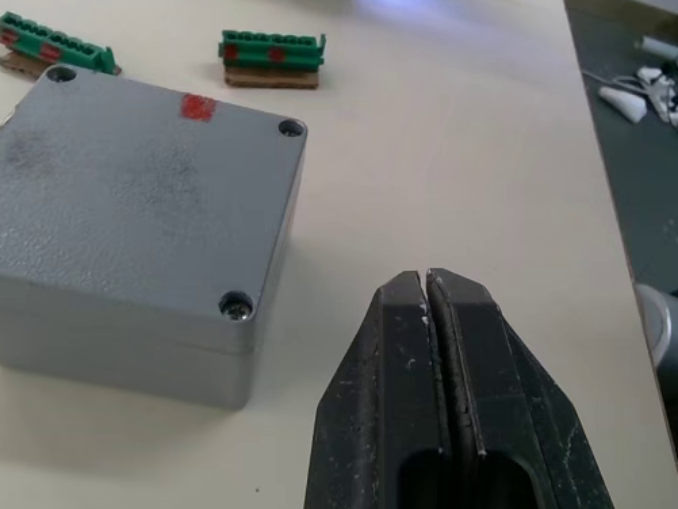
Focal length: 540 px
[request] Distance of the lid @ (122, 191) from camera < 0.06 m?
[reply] No
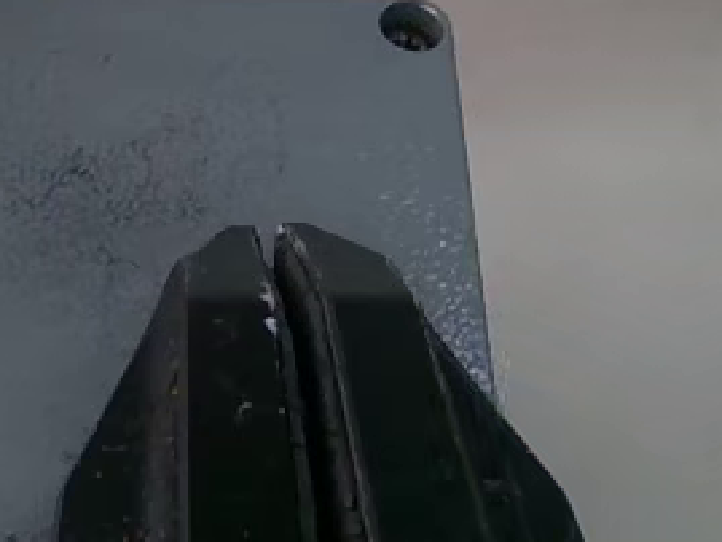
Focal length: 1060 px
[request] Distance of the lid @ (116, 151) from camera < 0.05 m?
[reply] No
